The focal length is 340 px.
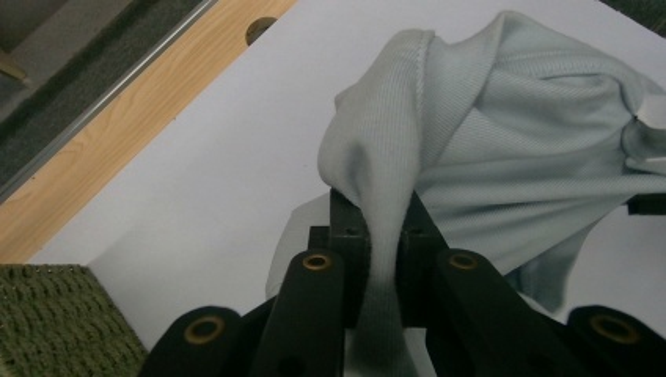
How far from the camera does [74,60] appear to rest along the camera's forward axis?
3.762 ft

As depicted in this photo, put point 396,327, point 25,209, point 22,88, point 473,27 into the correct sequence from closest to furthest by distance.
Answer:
point 396,327 → point 473,27 → point 25,209 → point 22,88

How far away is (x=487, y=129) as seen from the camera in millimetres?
104

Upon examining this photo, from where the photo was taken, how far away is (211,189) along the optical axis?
1.158 feet

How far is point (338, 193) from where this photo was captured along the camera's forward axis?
0.371 feet

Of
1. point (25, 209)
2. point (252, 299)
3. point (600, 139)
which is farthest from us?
point (25, 209)

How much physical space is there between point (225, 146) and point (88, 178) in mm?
176

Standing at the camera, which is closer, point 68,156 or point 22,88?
point 68,156

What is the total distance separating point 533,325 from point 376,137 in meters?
0.06

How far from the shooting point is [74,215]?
36.5 centimetres

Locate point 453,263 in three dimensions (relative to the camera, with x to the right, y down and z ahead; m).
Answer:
(0.025, 0.016, 0.072)

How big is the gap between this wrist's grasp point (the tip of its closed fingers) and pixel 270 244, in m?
0.23

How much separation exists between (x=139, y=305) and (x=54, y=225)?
0.15 m

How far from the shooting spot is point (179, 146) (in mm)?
367

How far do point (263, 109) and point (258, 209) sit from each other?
10.8cm

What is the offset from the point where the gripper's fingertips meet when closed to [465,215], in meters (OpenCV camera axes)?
(0.043, 0.003, 0.021)

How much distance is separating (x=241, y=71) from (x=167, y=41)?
93.3 centimetres

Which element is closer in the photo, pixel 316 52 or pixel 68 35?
pixel 316 52

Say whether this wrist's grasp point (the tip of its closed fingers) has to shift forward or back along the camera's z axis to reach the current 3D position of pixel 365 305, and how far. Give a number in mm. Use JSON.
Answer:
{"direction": "back", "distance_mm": 31}

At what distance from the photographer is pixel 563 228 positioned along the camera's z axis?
0.14 meters

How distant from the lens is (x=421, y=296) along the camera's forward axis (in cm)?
8.1

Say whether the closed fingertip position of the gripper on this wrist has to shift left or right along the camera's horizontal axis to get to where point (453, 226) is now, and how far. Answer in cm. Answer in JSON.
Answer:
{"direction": "right", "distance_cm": 3.8}

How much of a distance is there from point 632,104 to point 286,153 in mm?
285

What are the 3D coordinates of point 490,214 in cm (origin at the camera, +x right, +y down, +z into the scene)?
(6.2, 1.0, 13.5)

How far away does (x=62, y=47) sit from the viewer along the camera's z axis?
1.16 meters

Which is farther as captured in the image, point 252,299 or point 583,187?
point 252,299

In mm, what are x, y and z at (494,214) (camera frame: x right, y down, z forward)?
(64, 10, 134)
